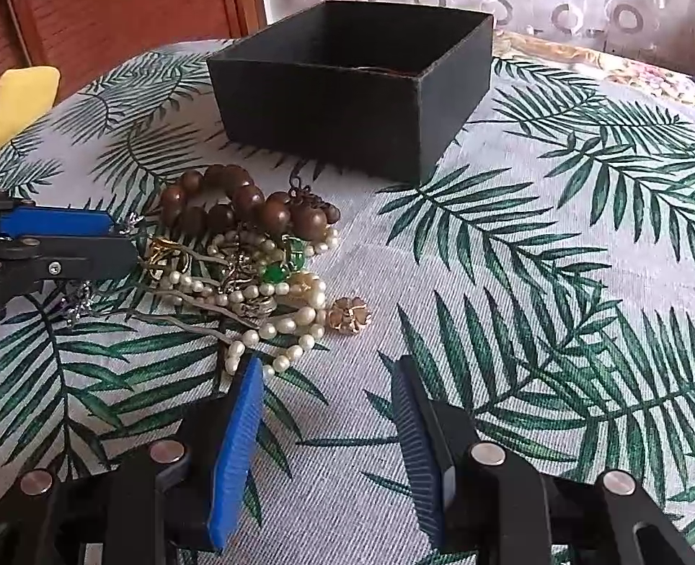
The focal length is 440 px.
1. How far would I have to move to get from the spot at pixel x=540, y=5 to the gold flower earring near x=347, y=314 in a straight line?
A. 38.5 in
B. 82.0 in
B
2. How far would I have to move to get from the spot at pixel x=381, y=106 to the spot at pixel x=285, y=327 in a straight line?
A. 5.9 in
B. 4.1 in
B
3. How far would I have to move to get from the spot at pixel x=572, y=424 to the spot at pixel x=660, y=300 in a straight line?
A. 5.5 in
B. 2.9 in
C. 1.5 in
B
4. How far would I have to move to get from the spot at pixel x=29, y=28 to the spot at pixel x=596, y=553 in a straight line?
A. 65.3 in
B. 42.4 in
B
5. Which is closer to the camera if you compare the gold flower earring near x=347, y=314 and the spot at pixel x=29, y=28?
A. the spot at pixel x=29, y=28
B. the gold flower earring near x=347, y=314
B
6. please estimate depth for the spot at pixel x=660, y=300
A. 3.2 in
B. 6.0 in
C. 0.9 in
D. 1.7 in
B
